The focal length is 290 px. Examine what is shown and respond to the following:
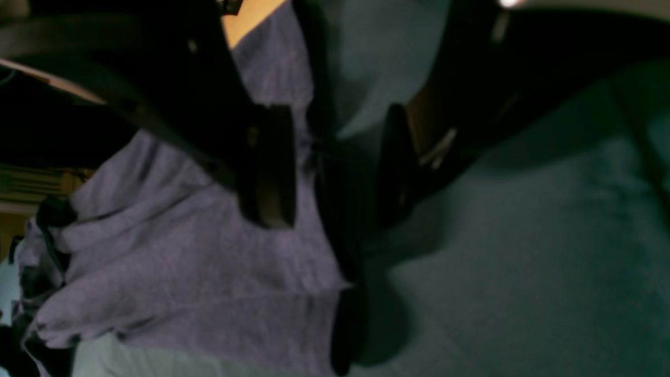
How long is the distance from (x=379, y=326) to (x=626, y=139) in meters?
0.11

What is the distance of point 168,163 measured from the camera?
258 mm

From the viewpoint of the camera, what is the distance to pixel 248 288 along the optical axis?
0.537ft

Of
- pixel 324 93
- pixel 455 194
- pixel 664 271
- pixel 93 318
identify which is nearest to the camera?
pixel 664 271

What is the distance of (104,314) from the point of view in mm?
249

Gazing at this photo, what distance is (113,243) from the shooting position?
0.30 metres

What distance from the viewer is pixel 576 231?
0.10 meters

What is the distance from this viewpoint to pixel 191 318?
197 millimetres

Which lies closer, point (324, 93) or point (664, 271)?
point (664, 271)

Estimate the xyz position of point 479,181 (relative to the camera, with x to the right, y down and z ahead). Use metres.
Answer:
(0.058, -0.003, 0.120)

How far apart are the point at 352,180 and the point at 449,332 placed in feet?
0.26

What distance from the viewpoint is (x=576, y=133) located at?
10.4cm

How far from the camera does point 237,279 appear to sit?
0.17m

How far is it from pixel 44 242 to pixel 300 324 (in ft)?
1.47

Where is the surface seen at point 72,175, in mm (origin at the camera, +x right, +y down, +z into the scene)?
(-880, -44, 1021)

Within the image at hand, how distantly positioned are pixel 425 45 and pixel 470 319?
0.12m

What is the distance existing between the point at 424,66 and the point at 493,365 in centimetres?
12.5

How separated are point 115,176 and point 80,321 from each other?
0.463ft

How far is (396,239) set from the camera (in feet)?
0.45

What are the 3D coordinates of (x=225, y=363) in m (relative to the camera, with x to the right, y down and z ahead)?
(-0.068, 0.108, 0.192)

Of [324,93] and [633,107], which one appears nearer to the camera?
[633,107]

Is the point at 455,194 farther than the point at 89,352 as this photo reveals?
No

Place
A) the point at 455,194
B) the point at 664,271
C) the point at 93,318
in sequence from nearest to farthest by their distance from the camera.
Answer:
the point at 664,271, the point at 455,194, the point at 93,318
